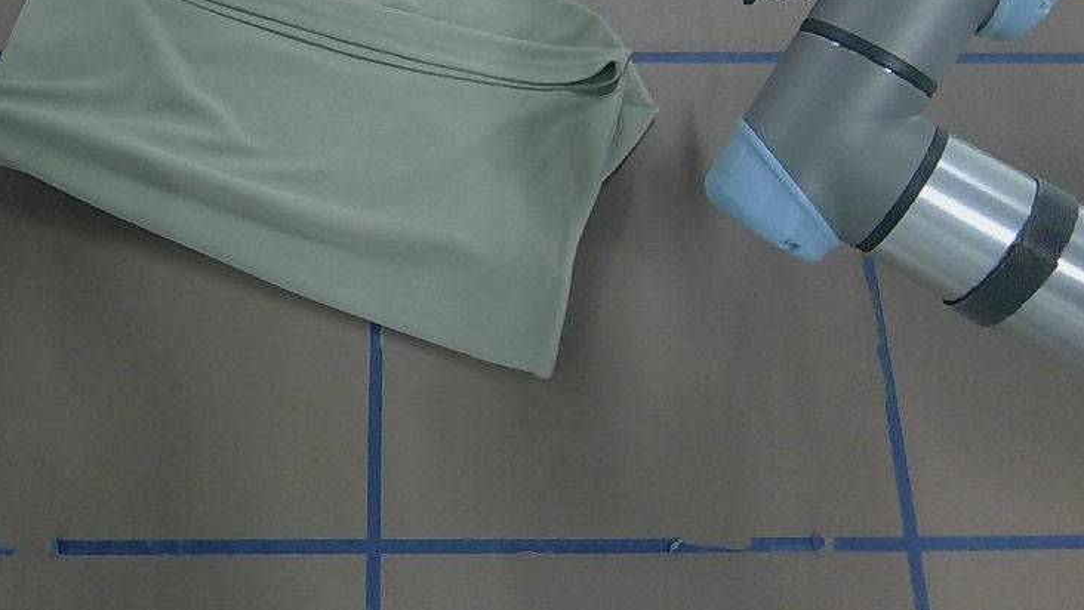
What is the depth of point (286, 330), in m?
0.816
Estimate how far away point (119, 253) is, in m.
0.834
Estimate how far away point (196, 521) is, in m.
0.763
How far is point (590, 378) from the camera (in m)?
0.802
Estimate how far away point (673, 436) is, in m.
0.789
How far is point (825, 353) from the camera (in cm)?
81.6
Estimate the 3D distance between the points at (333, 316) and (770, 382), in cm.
34.3
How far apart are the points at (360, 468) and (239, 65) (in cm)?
34.3
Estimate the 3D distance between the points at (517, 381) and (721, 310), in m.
0.176
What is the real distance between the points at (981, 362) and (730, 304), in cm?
19.8
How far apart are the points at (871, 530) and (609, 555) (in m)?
0.195
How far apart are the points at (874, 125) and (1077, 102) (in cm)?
51.1
